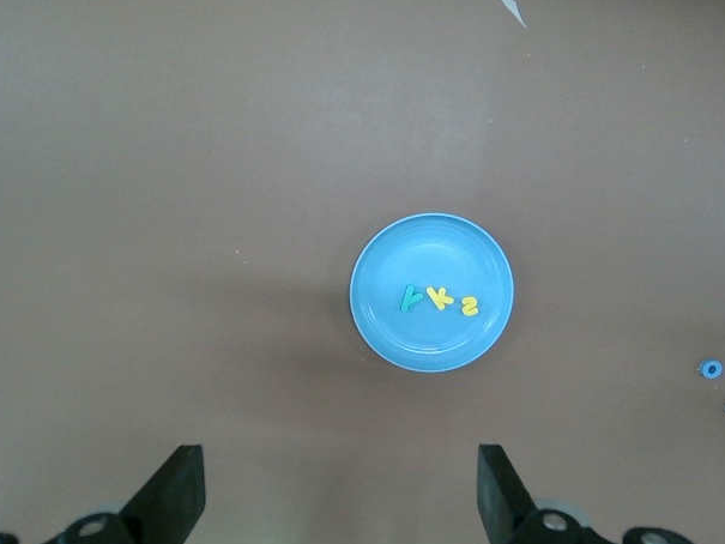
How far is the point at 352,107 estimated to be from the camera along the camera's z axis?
0.552 meters

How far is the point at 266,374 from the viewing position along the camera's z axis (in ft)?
1.998

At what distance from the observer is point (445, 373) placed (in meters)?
0.603

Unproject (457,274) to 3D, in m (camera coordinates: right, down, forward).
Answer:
(0.118, 0.004, 0.577)

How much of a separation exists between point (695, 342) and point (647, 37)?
15.00 inches

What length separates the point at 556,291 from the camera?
0.581 m

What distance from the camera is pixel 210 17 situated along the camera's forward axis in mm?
540

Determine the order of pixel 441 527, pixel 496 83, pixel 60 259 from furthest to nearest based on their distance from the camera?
pixel 441 527 → pixel 60 259 → pixel 496 83

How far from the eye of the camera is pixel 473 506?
24.91 inches

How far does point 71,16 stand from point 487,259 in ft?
1.850

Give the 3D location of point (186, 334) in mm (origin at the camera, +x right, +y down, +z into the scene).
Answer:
(-228, 82, 602)

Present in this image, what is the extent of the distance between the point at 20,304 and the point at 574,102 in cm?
73.5

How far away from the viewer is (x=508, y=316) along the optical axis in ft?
1.827

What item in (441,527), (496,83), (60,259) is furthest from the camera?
(441,527)

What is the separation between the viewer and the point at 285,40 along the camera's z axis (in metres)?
0.542

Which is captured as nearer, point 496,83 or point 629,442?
point 496,83

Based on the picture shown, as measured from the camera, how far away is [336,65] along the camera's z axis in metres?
0.545

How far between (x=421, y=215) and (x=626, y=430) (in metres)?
0.405

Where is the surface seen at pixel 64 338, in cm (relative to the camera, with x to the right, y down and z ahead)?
(-38.9, 8.7, 60.7)

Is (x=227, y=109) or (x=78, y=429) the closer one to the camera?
(x=227, y=109)

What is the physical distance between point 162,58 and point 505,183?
0.432 metres

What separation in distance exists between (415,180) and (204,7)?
31.3cm

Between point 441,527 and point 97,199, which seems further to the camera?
point 441,527
